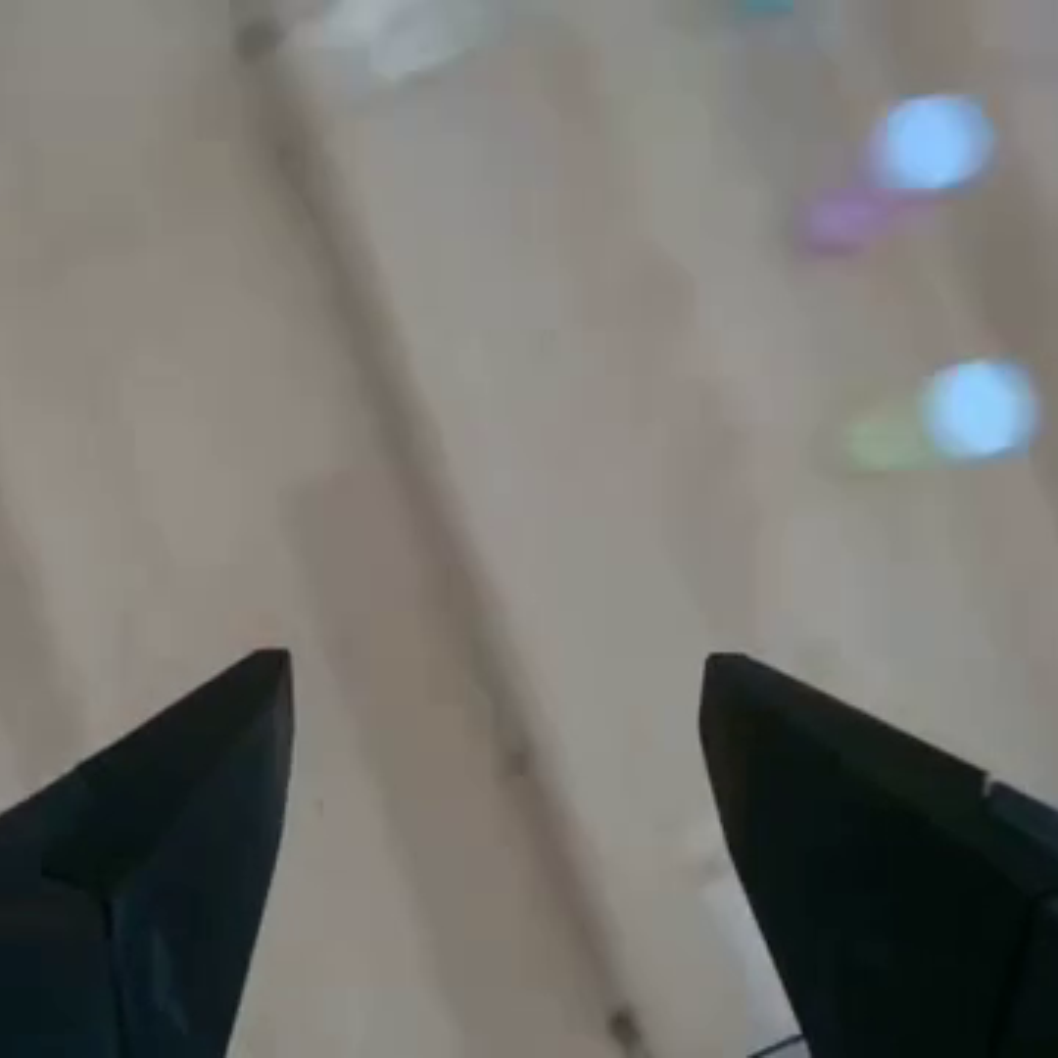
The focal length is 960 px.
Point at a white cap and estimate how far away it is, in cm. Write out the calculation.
Position in the image: (930, 151)
Endpoints: (933, 98), (933, 192)
Span in the image = 192 - 98 = 94 px
True span ≈ 2.6 cm
Distance from the camera = focal length * true span / span in the image = 960 * 2.6 / 94 = 26.6 cm
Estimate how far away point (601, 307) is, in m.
0.32
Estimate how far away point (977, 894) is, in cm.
6.4
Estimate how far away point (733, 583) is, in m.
0.32
